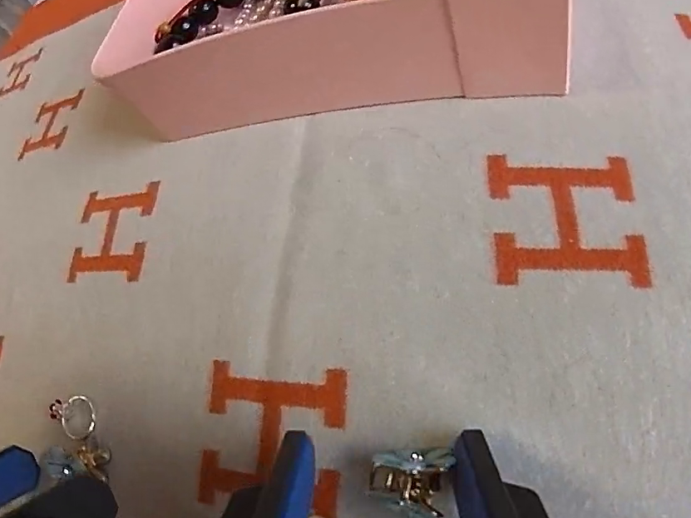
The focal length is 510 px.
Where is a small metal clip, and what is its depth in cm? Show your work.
Pixel: (406, 476)
Endpoints: (370, 472), (442, 485)
Size in pixels = √((442 − 370)² + (485 − 472)²) = 73 px
Actual size ≈ 1.9 cm
Depth = focal length × actual size / size in pixels = 510 × 1.9 / 73 = 13.3 cm
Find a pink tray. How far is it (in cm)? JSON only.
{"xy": [466, 37], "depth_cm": 13.8}
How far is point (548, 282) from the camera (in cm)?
13.8
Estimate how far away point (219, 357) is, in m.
0.156
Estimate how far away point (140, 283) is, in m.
0.175
